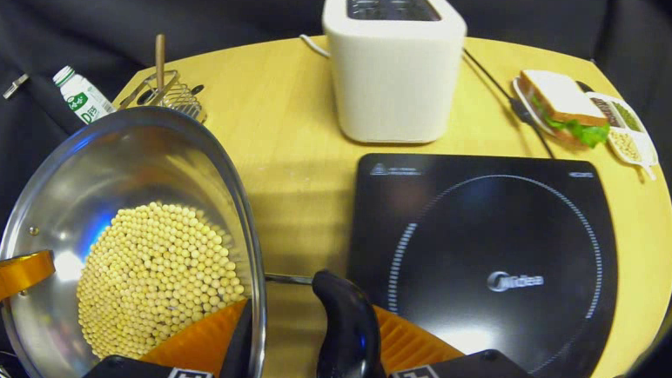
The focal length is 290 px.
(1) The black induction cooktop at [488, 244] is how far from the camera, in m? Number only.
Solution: 0.200
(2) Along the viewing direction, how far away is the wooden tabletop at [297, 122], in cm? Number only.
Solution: 37.2
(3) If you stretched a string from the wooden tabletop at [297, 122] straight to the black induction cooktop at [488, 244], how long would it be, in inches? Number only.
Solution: 11.4
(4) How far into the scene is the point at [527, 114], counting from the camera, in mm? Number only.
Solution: 289
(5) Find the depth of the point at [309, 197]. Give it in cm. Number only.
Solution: 30.7
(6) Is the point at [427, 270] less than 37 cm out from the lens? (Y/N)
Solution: Y
